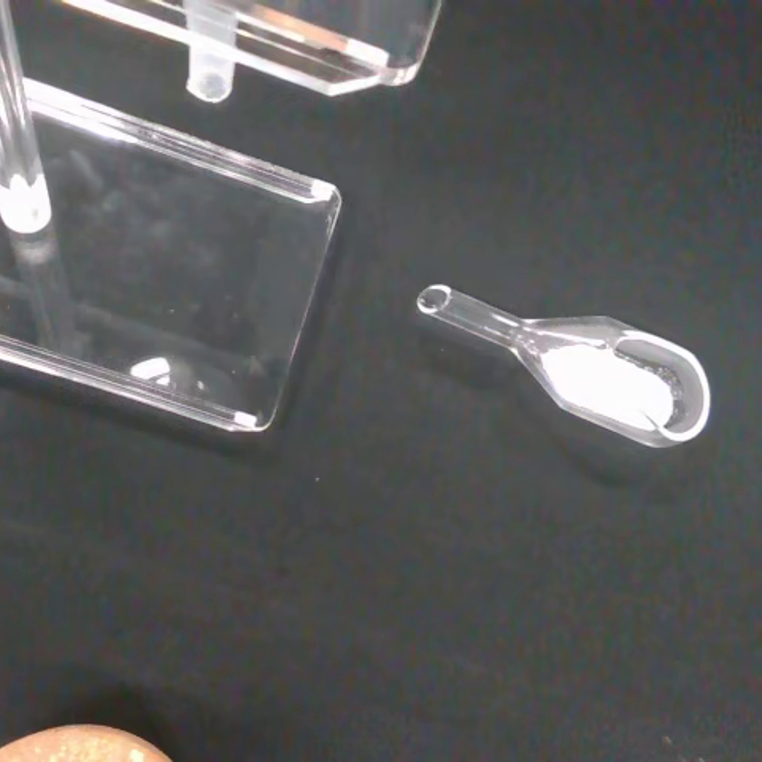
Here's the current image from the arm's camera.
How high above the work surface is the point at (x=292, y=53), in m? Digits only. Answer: 0.179
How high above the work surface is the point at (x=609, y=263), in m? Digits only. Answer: 0.000
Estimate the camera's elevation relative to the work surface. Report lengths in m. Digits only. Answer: 0.312
